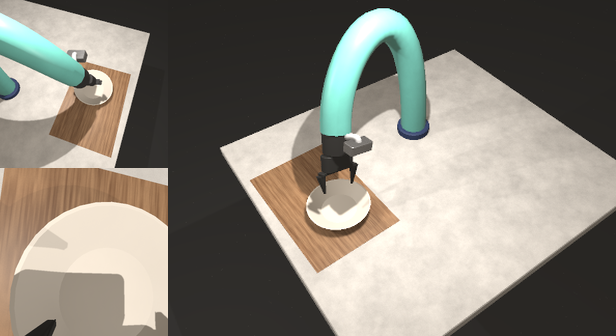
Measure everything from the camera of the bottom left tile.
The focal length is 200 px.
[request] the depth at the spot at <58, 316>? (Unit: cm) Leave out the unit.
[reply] 15.5
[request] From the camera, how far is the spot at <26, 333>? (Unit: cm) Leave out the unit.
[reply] 13.5
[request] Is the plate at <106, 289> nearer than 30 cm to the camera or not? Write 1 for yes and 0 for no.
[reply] 1
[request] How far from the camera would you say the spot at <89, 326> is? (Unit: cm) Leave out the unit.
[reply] 16.0
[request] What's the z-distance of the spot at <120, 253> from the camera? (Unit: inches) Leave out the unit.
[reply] 6.9
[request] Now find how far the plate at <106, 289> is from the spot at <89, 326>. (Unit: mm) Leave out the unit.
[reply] 34
